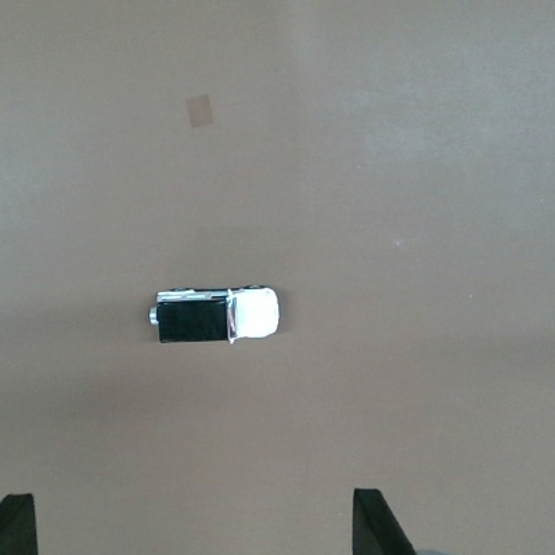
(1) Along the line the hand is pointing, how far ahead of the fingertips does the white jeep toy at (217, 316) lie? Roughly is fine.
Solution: Close to 39 cm.
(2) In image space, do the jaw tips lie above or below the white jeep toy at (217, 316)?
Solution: The jaw tips appear below the white jeep toy at (217, 316) in the 2D image.
